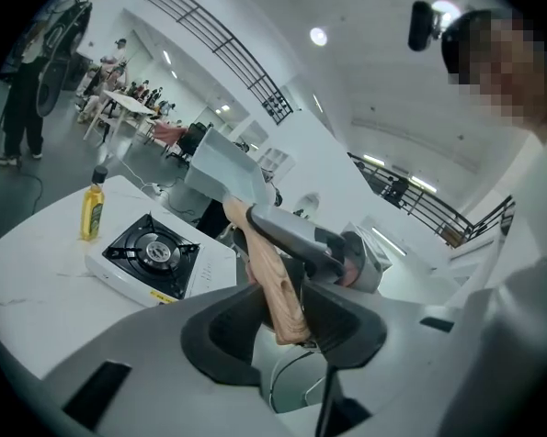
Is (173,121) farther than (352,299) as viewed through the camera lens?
Yes

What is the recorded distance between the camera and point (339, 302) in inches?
2.43

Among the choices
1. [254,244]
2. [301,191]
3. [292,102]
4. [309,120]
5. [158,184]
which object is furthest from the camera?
[292,102]

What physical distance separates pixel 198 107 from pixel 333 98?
4673mm

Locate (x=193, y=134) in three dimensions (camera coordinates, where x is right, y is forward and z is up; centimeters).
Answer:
(-189.1, 272.9, 196.3)

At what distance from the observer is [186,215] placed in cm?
186.1

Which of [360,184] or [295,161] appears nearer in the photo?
[360,184]

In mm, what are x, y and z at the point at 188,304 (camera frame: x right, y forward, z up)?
(-43, 58, -43)

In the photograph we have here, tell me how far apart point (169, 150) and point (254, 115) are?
8.185 ft

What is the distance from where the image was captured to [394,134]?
3481 millimetres

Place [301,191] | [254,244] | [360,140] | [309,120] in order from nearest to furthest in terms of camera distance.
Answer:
[254,244] < [301,191] < [309,120] < [360,140]

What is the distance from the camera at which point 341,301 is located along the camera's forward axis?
0.062 m

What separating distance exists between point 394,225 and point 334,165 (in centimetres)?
243.9

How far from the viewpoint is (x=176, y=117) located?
3205 mm

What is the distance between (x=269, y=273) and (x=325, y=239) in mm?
63

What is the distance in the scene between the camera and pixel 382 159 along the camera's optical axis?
484.1 cm

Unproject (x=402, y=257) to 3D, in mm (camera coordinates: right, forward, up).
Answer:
(3422, 2813, -1064)

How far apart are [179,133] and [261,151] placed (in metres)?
2.064

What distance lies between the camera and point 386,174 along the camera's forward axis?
329.4 centimetres

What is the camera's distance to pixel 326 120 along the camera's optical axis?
4.659 meters

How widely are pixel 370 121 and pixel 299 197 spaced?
478.6 cm

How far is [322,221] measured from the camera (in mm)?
2142

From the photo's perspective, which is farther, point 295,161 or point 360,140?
point 360,140
